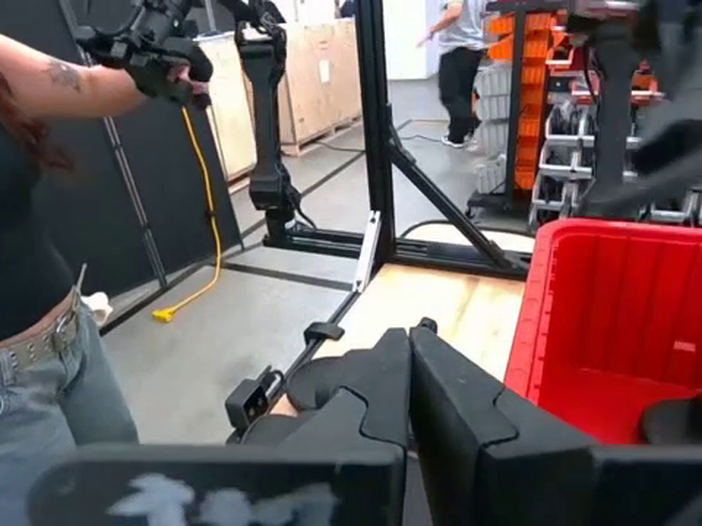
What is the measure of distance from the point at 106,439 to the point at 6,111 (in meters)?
0.620

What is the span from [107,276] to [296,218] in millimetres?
1758

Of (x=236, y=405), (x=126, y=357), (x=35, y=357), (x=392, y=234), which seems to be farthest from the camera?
(x=126, y=357)

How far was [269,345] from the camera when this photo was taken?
77.25 inches

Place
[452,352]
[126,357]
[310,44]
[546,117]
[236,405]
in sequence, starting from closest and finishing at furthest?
1. [452,352]
2. [236,405]
3. [126,357]
4. [546,117]
5. [310,44]

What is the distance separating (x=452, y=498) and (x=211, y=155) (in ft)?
9.201

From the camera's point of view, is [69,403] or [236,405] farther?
[69,403]

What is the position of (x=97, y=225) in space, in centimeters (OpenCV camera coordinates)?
(-121.9, -17.9, 228.7)

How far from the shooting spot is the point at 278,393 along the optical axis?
0.612 m

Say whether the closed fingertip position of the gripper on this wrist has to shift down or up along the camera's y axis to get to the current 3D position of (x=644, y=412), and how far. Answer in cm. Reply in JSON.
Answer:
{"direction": "down", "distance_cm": 14.1}

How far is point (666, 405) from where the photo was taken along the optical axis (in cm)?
49.7

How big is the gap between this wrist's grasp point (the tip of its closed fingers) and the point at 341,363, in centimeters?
50.6

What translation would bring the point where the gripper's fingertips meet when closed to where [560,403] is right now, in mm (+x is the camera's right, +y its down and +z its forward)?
(235, 147, 442)

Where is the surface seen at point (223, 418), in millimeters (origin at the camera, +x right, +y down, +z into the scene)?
(-440, 536, 1629)

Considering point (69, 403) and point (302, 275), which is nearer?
point (69, 403)

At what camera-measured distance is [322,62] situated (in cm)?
404.0

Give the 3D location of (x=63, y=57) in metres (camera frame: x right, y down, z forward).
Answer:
(-1.249, -0.893, 2.068)

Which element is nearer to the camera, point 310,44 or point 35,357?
point 35,357

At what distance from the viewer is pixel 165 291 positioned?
2439mm

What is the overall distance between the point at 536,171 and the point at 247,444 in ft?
7.638

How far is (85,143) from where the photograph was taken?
2.195 m

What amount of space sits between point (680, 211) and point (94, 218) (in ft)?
8.922

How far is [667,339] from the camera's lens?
531 millimetres

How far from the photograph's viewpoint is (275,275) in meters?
2.487

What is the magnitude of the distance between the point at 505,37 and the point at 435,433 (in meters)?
2.805

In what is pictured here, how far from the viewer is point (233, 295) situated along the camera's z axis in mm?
2352

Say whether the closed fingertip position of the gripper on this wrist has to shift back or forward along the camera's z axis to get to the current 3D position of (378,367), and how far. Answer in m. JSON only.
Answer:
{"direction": "back", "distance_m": 0.028}
